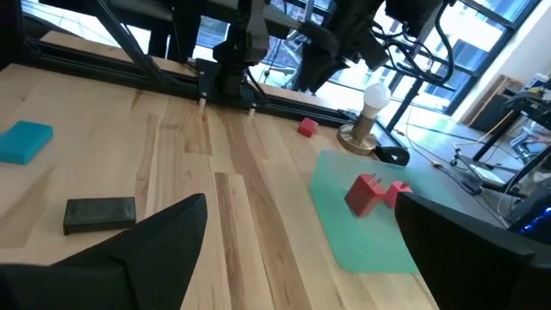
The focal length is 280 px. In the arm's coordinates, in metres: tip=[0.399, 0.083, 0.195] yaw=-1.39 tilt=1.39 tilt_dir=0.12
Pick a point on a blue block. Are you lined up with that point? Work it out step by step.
Blue block: pixel (27, 136)
Spot straight below the gripper: below the picture
Offset right in the picture ≈ -0.274 m
Offset up in the picture ≈ 0.207 m
Picture right, in the arm's axes = (cos(yaw), sin(yaw)) = (cos(-1.39), sin(-1.39)) = (0.180, -0.984)
Picture up, in the arm's axes = (-sin(yaw), cos(yaw)) = (0.984, 0.180)
Move = offset right × picture right + offset up × picture up = -0.274 × (0.180, -0.984) + 0.207 × (0.984, 0.180) = (0.154, 0.307) m
Target = tip + move = (0.399, 0.083) + (0.154, 0.307) = (0.553, 0.390) m
Distance to move = √(0.154² + 0.307²) = 0.343 m
Lined up (within 0.02 m)? 0.343 ≥ 0.02, so no
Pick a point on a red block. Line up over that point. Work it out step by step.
Red block: pixel (364, 196)
Spot straight below the gripper: below the picture
Offset right in the picture ≈ 0.185 m
Offset up in the picture ≈ 0.269 m
Picture right, in the arm's axes = (cos(yaw), sin(yaw)) = (cos(-1.39), sin(-1.39)) = (0.180, -0.984)
Picture up, in the arm's axes = (-sin(yaw), cos(yaw)) = (0.984, 0.180)
Move = offset right × picture right + offset up × picture up = 0.185 × (0.180, -0.984) + 0.269 × (0.984, 0.180) = (0.298, -0.134) m
Target = tip + move = (0.399, 0.083) + (0.298, -0.134) = (0.697, -0.051) m
Distance to move = √(0.298² + (-0.134)²) = 0.327 m
Lined up before moving (within 0.02 m)? 0.327 ≥ 0.02, so no
